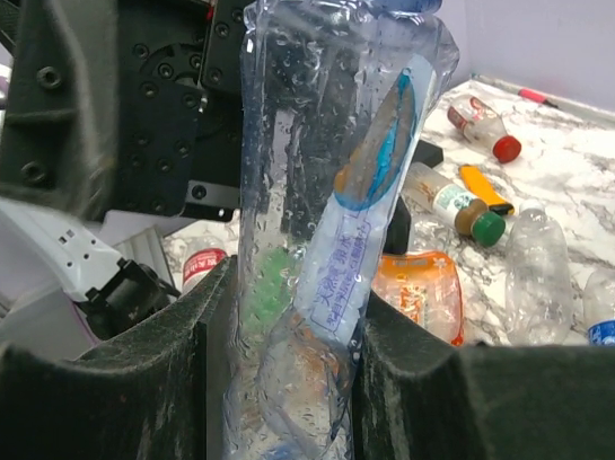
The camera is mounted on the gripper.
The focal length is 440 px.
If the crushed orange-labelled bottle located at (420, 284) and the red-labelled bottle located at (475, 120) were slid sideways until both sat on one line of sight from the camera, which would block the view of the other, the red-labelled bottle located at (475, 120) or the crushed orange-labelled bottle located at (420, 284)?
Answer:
the crushed orange-labelled bottle
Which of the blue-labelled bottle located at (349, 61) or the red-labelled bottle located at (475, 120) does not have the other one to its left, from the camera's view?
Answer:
the blue-labelled bottle
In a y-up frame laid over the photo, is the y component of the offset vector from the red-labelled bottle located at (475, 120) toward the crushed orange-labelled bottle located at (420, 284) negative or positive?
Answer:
negative
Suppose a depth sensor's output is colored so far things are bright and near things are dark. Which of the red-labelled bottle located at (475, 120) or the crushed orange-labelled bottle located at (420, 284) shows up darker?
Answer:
the crushed orange-labelled bottle
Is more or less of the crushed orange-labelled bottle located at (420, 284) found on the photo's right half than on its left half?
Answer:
more
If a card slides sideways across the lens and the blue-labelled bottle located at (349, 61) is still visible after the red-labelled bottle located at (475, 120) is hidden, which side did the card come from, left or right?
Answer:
right
